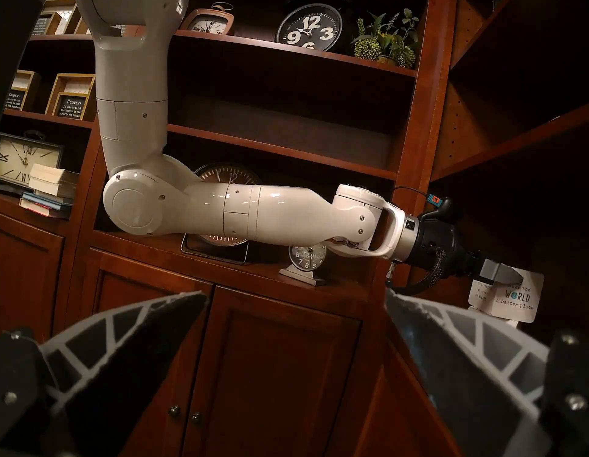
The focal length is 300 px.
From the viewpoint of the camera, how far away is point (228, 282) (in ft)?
2.229

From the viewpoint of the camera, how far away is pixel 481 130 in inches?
24.05

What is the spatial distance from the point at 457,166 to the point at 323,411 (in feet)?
1.953

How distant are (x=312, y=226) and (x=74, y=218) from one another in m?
0.685

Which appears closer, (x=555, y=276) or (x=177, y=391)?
(x=555, y=276)

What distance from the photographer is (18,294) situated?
2.431 ft

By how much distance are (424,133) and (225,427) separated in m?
0.823

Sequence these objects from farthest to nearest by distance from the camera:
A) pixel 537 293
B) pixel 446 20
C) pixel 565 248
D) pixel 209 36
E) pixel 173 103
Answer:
pixel 173 103 → pixel 209 36 → pixel 446 20 → pixel 565 248 → pixel 537 293

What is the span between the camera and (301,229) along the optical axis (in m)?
0.403

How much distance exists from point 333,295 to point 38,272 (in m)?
0.806

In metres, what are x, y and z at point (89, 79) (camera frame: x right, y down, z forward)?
(-0.667, -0.483, 0.848)

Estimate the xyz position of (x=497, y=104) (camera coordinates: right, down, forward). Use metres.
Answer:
(0.462, -0.280, 0.606)

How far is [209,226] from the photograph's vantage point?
1.336ft

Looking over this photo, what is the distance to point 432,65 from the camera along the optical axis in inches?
24.39

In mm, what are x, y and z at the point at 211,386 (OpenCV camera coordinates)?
(-196, 374, 678)

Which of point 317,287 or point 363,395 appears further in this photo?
point 317,287

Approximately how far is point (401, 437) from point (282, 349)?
327 mm

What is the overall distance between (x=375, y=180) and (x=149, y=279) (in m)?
0.590

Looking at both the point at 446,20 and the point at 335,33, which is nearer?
the point at 446,20

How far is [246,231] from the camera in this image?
40.6 centimetres

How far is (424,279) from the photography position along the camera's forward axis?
38.2 centimetres

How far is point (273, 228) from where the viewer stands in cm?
40.0

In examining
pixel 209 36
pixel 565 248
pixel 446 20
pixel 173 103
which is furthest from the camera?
pixel 173 103
